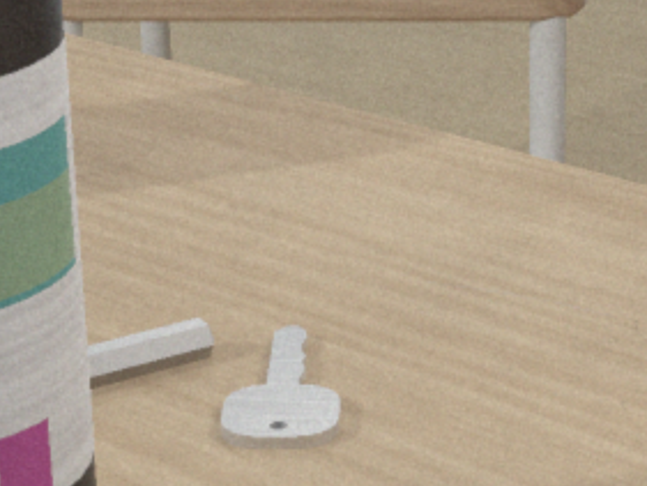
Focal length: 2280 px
The distance from the camera to the spot at (323,381) is 52 cm.
The estimated depth of the spot at (263,404) from the camera is 50 cm.
From the viewpoint of this photo, the key at (282,404) is 50 cm away.
The camera's distance to the spot at (109,404) is greater than its distance to the spot at (14,190) by 15 cm.
Measured point to point, the spot at (109,404) and the key at (282,404) are 4 cm apart.
The camera depth at the spot at (58,431) is 38 cm.
The camera is separated from the spot at (339,415) by 50 cm.
Seen from the camera, the spot at (461,457) lies at a depth of 48 cm.
